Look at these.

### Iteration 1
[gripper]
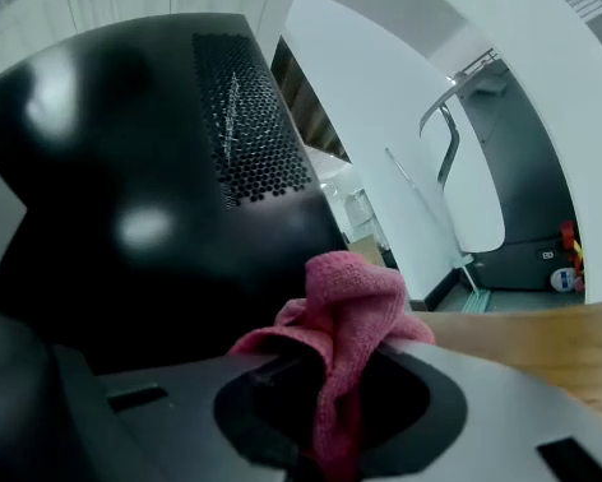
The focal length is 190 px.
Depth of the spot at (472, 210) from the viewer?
Roughly 0.743 m from the viewpoint.
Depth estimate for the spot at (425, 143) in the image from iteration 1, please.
Depth: 0.904 m.
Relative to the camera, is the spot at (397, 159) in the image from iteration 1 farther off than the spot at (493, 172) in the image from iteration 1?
Yes.

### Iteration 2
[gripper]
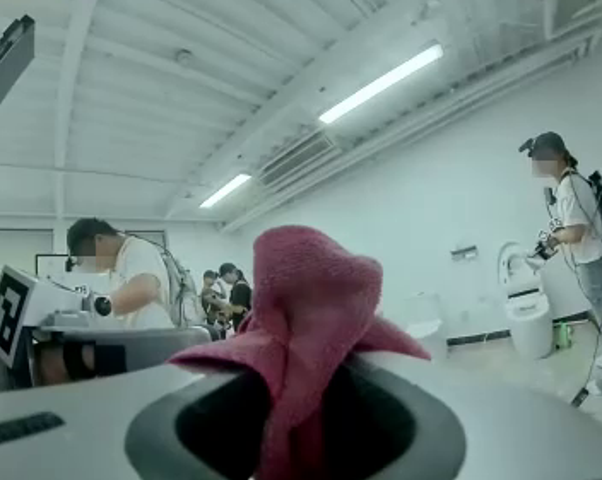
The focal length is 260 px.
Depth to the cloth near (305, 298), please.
Depth: 0.097 m.
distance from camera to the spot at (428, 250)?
It's roughly 2.975 m from the lens.
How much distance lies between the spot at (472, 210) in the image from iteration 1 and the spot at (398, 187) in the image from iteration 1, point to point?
0.460 m or so.
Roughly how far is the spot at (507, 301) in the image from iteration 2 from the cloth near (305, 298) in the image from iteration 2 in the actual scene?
That's roughly 2.946 m.
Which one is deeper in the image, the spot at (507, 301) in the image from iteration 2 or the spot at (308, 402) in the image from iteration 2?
It's the spot at (507, 301) in the image from iteration 2.
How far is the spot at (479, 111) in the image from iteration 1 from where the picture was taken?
0.522 m, roughly.
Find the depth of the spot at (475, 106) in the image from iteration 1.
Its depth is about 0.527 m.
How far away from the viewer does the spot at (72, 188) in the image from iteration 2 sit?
2.912 m from the camera.
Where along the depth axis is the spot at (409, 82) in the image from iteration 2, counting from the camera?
It's 2.470 m away.
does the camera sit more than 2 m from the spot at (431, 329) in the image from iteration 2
Yes.
